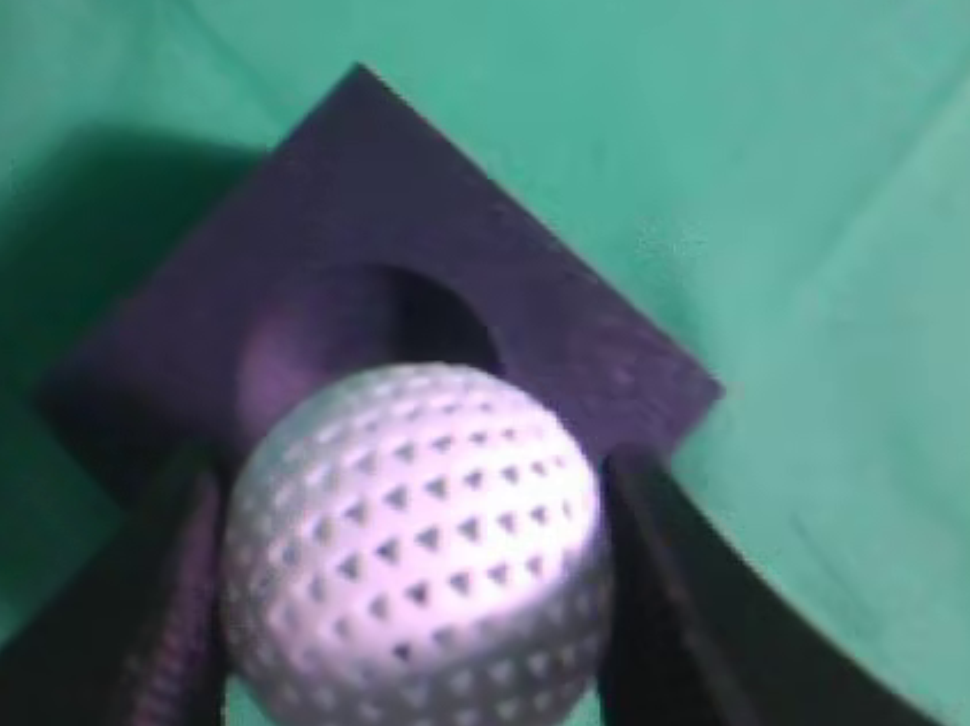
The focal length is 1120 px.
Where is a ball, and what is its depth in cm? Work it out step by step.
Position in the image: (414, 564)
Edge pixels: (224, 574), (610, 574)
Apparent size = 610 − 224 = 386 px
Actual size ≈ 3.4 cm
Distance = focal length × actual size / apparent size = 1120 × 3.4 / 386 = 9.9 cm
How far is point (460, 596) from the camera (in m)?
0.097
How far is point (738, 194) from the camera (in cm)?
27.6
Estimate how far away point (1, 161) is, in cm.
28.6
